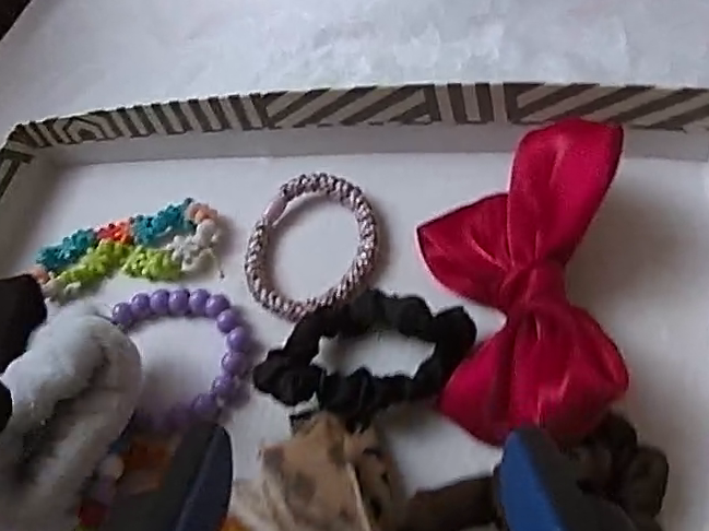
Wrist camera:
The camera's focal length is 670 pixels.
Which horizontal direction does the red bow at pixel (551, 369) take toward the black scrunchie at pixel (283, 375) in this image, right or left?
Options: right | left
left
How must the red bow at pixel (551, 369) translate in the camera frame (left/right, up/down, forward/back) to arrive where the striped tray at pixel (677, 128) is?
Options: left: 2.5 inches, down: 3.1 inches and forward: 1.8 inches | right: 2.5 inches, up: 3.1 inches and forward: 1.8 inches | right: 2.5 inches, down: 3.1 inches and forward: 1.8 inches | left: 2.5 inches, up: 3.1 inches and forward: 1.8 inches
right: 2.5 inches, up: 3.1 inches and forward: 1.8 inches
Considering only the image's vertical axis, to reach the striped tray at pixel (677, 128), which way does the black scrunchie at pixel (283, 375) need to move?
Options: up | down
up
